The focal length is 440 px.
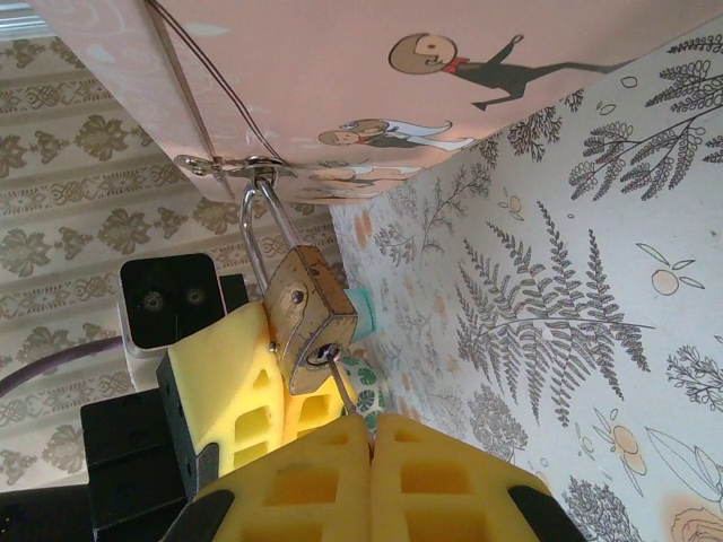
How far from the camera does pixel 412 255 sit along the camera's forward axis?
1.091ft

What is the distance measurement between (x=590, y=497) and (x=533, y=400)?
0.05 metres

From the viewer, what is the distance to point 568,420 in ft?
0.62

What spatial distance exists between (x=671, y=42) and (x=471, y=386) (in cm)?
22.0

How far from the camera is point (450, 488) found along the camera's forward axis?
7.3 cm

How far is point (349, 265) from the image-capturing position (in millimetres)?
578

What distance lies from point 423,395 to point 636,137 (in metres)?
0.31

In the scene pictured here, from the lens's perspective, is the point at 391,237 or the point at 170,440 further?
the point at 391,237

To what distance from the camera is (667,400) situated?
137 mm

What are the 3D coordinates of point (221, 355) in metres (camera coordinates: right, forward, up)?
(-0.039, 0.121, -0.023)

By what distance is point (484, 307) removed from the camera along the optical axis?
242mm

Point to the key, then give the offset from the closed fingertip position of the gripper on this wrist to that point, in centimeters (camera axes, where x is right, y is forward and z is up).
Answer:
(343, 396), offset (-0.7, 4.0, -0.3)

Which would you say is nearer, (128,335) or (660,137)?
(660,137)

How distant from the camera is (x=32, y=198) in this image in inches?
24.34

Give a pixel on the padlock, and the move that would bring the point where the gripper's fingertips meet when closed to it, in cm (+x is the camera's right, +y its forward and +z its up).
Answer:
(308,318), offset (-1.4, 1.1, 2.4)

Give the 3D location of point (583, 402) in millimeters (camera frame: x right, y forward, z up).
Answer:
(89, 177, -53)

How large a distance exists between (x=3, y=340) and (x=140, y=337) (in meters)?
0.58

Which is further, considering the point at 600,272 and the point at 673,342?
the point at 600,272

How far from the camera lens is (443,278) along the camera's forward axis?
0.941 feet
